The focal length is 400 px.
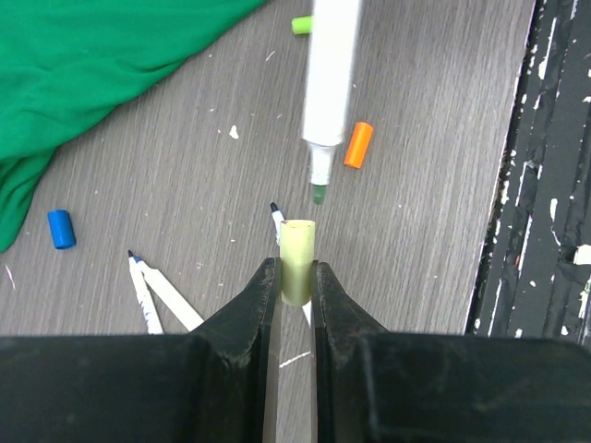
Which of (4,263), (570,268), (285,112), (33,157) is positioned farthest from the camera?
(4,263)

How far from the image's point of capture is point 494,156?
26.0 cm

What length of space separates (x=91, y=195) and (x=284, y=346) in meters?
0.205

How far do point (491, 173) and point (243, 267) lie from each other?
0.184 meters

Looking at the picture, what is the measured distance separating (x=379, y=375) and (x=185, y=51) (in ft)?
1.057

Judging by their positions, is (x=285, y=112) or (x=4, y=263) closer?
(x=285, y=112)

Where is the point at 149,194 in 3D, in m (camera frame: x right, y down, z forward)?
(-0.118, -0.022, 0.322)

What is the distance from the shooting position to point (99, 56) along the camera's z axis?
1.044 ft

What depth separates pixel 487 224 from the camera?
0.848 feet

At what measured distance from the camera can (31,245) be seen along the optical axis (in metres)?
0.348

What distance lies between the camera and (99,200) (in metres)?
0.334

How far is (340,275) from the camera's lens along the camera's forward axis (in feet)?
0.918

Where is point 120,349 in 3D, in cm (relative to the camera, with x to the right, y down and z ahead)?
(-1.5, 1.1, 3.4)

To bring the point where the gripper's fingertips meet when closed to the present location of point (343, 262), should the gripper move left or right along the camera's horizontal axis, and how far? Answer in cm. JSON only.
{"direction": "right", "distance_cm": 3.5}

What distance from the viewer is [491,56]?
10.42 inches

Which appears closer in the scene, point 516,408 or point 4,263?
point 516,408

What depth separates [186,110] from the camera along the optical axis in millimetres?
319

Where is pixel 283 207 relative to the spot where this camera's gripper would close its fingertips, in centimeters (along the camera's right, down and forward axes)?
(-0.7, -2.9, 14.4)

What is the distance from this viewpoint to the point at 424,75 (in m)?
0.275

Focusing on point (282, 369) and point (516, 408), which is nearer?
point (516, 408)

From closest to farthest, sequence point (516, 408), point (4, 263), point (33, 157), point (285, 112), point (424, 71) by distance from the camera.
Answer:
point (516, 408), point (424, 71), point (285, 112), point (33, 157), point (4, 263)

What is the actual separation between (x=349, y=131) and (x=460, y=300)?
0.138 meters

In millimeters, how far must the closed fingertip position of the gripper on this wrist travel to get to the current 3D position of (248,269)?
152

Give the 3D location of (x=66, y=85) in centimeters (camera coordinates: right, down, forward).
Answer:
(-17.9, -10.6, 31.0)

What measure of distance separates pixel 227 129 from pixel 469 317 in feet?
0.719

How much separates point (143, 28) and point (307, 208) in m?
0.196

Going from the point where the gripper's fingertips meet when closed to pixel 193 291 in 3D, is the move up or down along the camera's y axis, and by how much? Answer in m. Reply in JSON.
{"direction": "down", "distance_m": 0.035}
